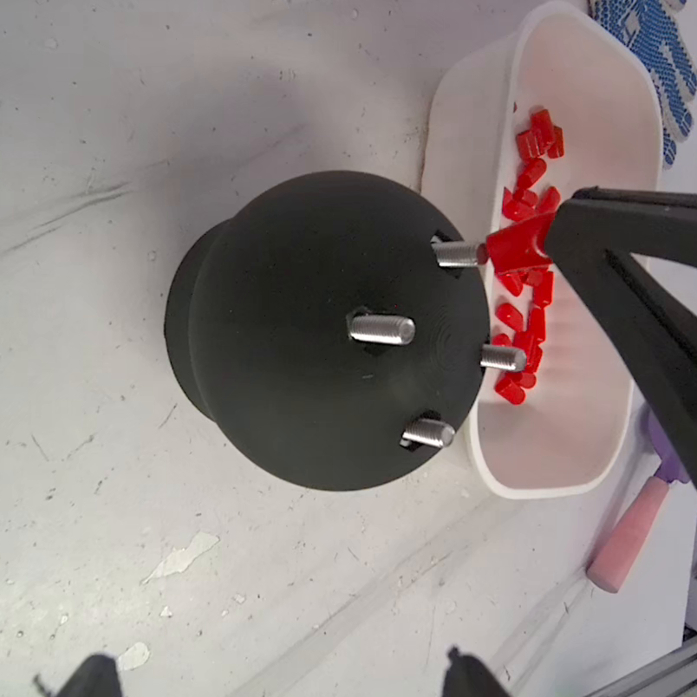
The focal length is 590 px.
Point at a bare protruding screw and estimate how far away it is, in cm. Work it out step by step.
Location: (371, 328)
Opposite edges: (348, 326), (414, 331)
Size in pixels = √((414 − 348)² + (331 − 326)²) = 66 px
True size ≈ 2.0 cm
Depth = focal length × true size ÷ size in pixels = 590 × 2.0 ÷ 66 = 17.9 cm
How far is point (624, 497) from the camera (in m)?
0.52
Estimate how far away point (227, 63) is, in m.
0.27
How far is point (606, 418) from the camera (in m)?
0.38
